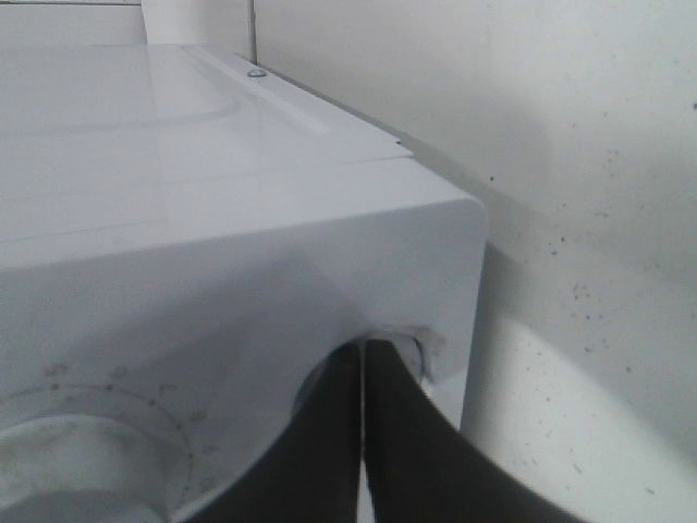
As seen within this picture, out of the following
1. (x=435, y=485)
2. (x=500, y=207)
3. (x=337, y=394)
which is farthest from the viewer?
(x=500, y=207)

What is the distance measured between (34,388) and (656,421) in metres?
0.11

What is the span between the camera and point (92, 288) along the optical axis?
0.09 meters

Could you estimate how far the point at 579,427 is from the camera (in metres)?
0.12

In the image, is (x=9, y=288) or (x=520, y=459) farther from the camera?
(x=520, y=459)

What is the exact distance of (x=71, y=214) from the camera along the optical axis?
97 mm

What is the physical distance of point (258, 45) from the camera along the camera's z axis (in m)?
0.32

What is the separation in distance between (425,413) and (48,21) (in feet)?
2.46

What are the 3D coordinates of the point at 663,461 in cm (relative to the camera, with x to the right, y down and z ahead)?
(5.8, 4.1, 10.1)

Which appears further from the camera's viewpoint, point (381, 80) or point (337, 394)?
point (381, 80)

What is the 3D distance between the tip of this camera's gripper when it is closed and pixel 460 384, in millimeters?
27

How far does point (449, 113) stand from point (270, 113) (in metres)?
0.06

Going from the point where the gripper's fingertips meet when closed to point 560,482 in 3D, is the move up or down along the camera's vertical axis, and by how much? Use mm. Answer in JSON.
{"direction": "down", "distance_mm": 24}

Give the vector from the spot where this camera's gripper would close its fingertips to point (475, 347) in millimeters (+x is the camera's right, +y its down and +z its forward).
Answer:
(35, -2, 33)

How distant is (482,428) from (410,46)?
116 millimetres

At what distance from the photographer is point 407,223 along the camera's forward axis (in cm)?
10.7

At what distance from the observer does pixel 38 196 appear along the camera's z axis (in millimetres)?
103

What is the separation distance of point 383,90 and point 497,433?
4.53 inches

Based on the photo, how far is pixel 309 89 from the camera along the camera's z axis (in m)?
0.26

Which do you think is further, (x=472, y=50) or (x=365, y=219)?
(x=472, y=50)

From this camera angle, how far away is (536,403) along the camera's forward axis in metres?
0.13

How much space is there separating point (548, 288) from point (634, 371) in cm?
2.5

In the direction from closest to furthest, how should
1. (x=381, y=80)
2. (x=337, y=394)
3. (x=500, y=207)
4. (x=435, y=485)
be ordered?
(x=435, y=485) → (x=337, y=394) → (x=500, y=207) → (x=381, y=80)

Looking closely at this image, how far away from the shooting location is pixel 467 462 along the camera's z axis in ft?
0.25

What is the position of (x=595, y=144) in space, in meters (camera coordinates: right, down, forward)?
(0.049, -0.019, 0.109)

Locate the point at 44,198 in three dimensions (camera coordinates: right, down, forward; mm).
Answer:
(-57, -8, 102)

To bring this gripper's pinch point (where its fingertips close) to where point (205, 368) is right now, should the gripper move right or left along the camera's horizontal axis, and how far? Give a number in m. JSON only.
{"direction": "left", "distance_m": 0.026}
